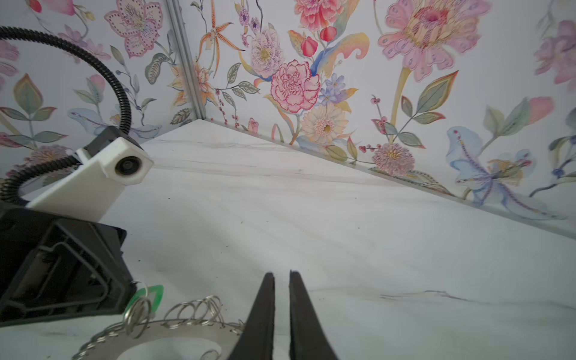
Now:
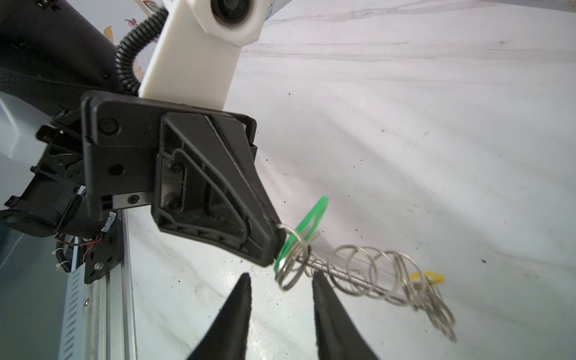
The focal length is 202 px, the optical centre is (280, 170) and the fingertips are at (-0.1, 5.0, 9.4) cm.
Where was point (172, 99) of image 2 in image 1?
[59, 211]
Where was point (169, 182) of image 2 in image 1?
[33, 274]
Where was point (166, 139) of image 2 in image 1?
[48, 236]
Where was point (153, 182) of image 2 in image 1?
[12, 274]
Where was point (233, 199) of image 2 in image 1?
[101, 271]
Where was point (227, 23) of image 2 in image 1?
[122, 174]
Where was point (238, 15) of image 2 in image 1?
[130, 171]
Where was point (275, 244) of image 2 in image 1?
[128, 292]
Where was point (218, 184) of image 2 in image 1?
[91, 262]
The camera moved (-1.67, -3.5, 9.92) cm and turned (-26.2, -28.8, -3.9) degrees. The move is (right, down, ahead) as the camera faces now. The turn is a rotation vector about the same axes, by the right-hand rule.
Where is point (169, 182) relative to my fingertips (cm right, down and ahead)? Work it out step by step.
Same point in image 1: (33, 274)
Lens distortion: small
With the camera's turn undone = (33, 274) rotated by (26.2, 28.8, 3.9) degrees = (206, 150)
Disparity in x = 206 - 169 = 37 px
Pixels from centre = 206 - 280 = -74 px
Depth = (focal length * move right - pixels from centre * move ahead) / disparity = (202 * (-1.67) - (-74) * 9.92) / 37 = (-337.34 - (-734.08)) / 37 = 396.74 / 37 = 10.7 cm
Right of the camera = (x - centre x) * depth / focal length = (169 - 280) * 10.7 / 202 = -5.9 cm
Down from the camera = (y - centre y) * depth / focal length = (182 - 170) * 10.7 / 202 = 0.6 cm
From the fingertips = (right, down, depth) - fingertips = (-5.9, 0.6, 10.7) - (-0.1, 5.0, 9.4) = (-5.8, -4.4, 1.3) cm
Between the fingers? no
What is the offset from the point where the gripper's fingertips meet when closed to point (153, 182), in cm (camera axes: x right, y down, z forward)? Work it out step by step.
Same point in image 1: (12, 274)
Lens distortion: small
With the camera's turn undone = (12, 274) rotated by (26.2, 28.8, 3.9) degrees = (197, 148)
Disparity in x = 197 - 153 = 44 px
Pixels from centre = 197 - 280 = -83 px
Depth = (focal length * move right - pixels from centre * move ahead) / disparity = (202 * (-1.67) - (-83) * 9.92) / 44 = (-337.34 - (-823.36)) / 44 = 486.02 / 44 = 11.0 cm
Right of the camera = (x - centre x) * depth / focal length = (153 - 280) * 11.0 / 202 = -6.9 cm
Down from the camera = (y - centre y) * depth / focal length = (182 - 170) * 11.0 / 202 = 0.7 cm
From the fingertips = (right, down, depth) - fingertips = (-6.9, 0.7, 11.0) - (-0.1, 5.0, 9.4) = (-6.8, -4.3, 1.6) cm
Between the fingers? no
